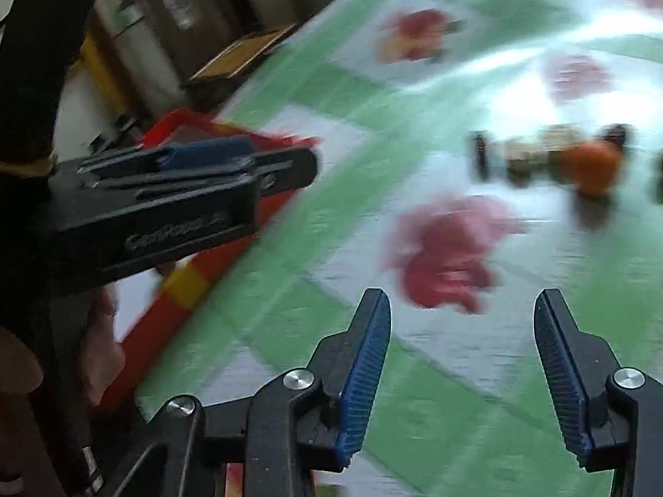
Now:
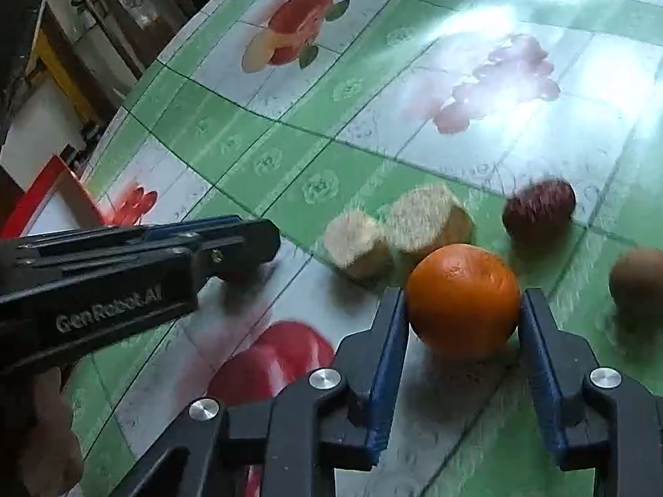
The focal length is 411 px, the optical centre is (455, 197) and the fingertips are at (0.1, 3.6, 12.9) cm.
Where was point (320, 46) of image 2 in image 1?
[444, 51]
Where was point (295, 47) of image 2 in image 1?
[423, 49]
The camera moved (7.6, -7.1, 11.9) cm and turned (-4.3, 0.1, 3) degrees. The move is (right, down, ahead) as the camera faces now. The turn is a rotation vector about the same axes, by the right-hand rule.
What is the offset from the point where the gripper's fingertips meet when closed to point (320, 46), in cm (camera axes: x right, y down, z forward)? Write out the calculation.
Match in image 1: (444, 51)
Lens distortion: too large to triangulate
Depth by eye ≈ 27.8 cm
Right of the camera ≈ -10.0 cm
Down from the camera ≈ -11.3 cm
Offset = (right, down, depth) - fingertips = (-10.0, -11.3, 27.8) - (0.1, 3.6, 12.9) = (-10.1, -14.9, 14.9) cm
Would closing now pinch that exact spot? no
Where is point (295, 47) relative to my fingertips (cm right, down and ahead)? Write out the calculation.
Match in image 1: (423, 49)
Lens distortion: too large to triangulate
Depth by eye ≈ 28.1 cm
Right of the camera ≈ -12.2 cm
Down from the camera ≈ -11.5 cm
Offset = (right, down, depth) - fingertips = (-12.2, -11.5, 28.1) - (0.1, 3.6, 12.9) = (-12.3, -15.1, 15.2) cm
Would closing now pinch that exact spot? no
